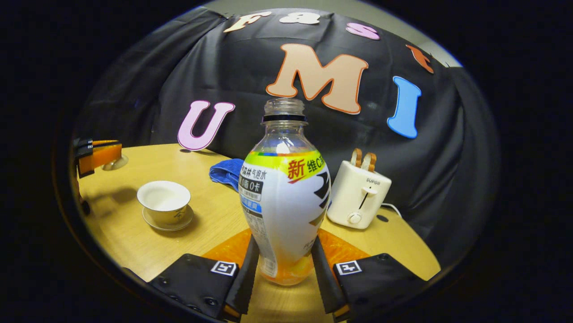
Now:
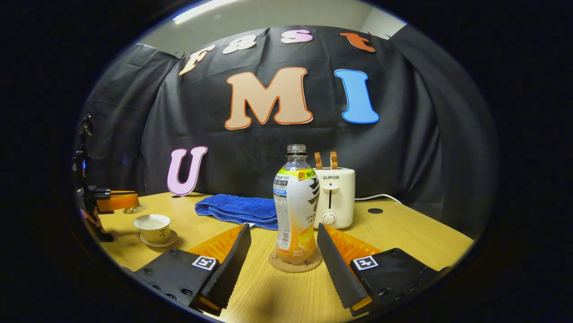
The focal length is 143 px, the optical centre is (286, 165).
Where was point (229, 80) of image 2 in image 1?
[284, 46]
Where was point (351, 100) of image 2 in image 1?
[400, 109]
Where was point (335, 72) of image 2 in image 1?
[394, 77]
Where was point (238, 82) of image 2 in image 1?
[293, 51]
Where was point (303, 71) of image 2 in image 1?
[365, 64]
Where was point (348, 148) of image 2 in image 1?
[380, 153]
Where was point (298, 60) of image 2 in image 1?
[361, 53]
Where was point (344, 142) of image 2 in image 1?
[379, 145]
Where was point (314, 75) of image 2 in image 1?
[374, 73]
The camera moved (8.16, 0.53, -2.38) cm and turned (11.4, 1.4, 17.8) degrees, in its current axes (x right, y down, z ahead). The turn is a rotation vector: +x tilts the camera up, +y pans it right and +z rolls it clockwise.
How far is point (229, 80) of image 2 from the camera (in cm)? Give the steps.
Match in image 1: (284, 46)
Lens distortion: too large to triangulate
Estimated depth ≈ 50.3 cm
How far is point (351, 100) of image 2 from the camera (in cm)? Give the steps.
Match in image 1: (400, 109)
Lens distortion: too large to triangulate
Estimated depth ≈ 44.1 cm
